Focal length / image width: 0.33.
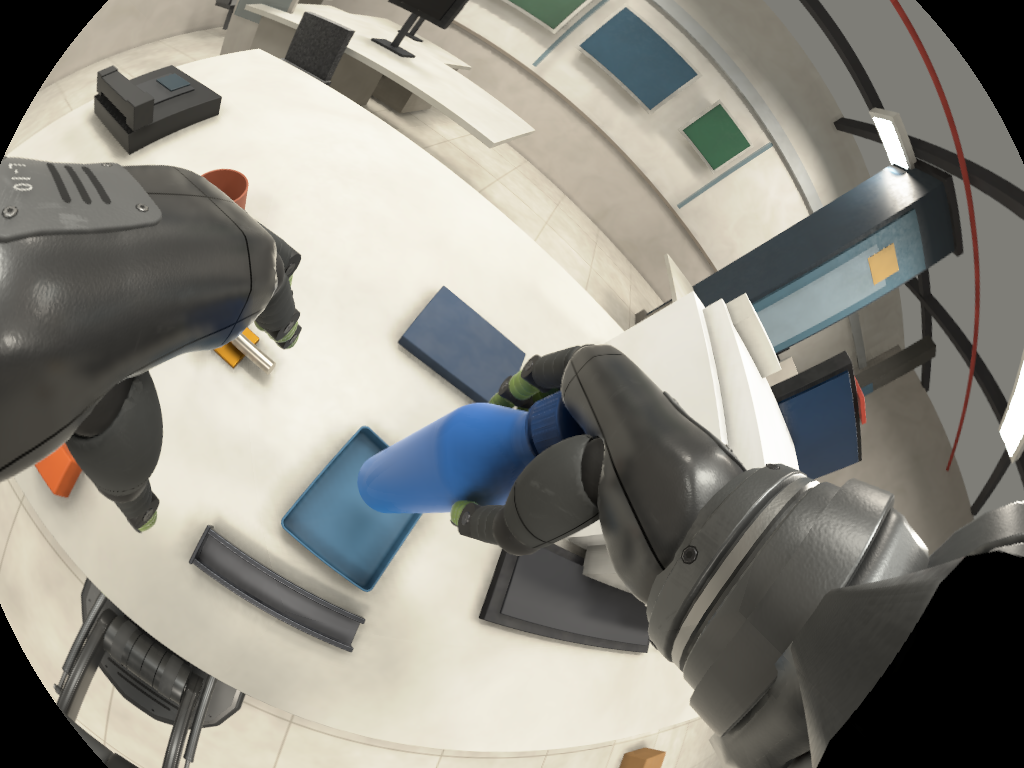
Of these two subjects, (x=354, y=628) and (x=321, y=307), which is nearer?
(x=354, y=628)

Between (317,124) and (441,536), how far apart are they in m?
1.01

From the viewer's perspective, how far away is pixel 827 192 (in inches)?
87.34

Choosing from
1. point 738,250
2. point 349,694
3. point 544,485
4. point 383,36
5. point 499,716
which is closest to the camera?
point 544,485

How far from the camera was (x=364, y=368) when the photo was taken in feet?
1.58

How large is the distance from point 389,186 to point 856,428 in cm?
168.2

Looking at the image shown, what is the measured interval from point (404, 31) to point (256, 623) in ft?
8.74

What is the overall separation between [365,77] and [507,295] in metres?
2.45

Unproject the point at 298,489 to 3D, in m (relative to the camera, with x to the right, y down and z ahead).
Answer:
(-0.273, 0.135, 0.355)

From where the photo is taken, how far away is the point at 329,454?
401 millimetres

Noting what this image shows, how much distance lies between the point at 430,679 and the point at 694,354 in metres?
0.74

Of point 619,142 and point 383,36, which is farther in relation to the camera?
point 619,142

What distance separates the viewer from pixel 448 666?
36.3 cm

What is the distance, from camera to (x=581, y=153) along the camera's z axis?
10.135 ft

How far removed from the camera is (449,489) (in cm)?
16.9

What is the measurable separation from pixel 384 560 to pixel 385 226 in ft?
2.03

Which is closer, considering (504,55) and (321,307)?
(321,307)

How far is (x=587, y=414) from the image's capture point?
0.11m

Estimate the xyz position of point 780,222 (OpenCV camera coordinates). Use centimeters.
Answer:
(322.3, -193.8, 278.8)

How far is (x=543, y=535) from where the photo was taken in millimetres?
105

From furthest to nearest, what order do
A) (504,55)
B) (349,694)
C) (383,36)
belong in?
(504,55)
(383,36)
(349,694)

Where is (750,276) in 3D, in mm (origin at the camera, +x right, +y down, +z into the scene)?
(1930, -870, 2145)

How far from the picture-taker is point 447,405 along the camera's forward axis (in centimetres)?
55.5
